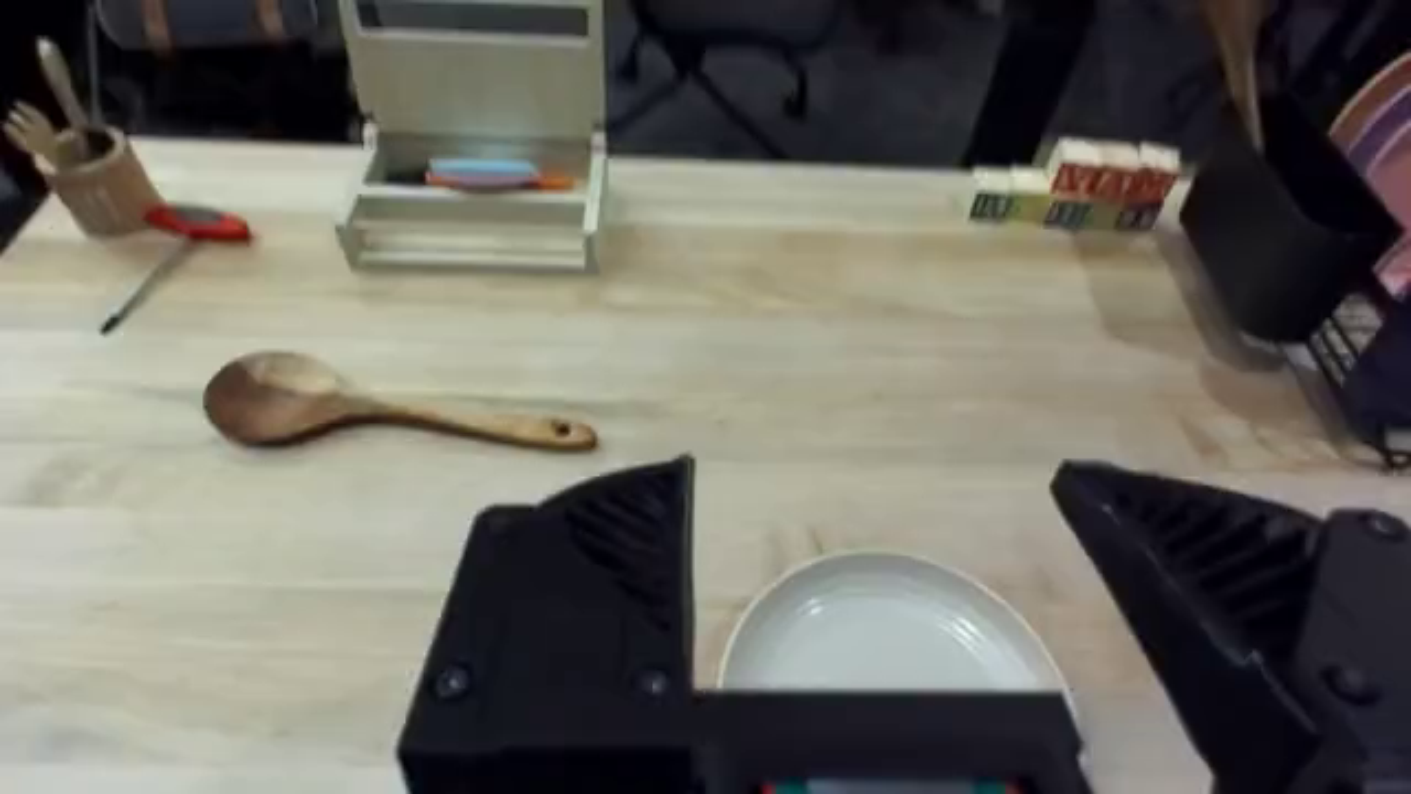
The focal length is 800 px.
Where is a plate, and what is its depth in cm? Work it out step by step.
Pixel: (874, 620)
Edge pixels: (745, 616), (1037, 635)
Span in pixels = √((1037 − 745)² + (635 − 616)²) = 293 px
Real span ≈ 15.2 cm
Depth = focal length × real span ÷ span in pixels = 800 × 15.2 ÷ 293 = 41.5 cm
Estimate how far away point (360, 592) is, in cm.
44.1
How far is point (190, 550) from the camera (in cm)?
45.2
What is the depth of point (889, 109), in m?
2.39
